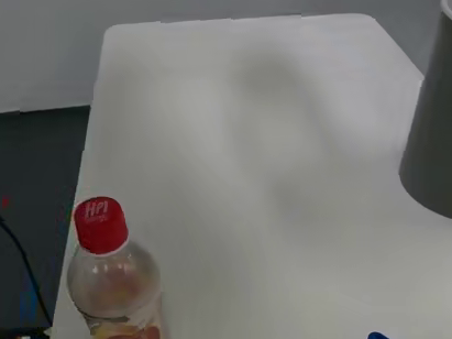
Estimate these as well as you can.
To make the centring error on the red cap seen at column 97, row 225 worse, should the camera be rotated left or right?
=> right
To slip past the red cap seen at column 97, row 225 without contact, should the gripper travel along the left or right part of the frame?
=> right
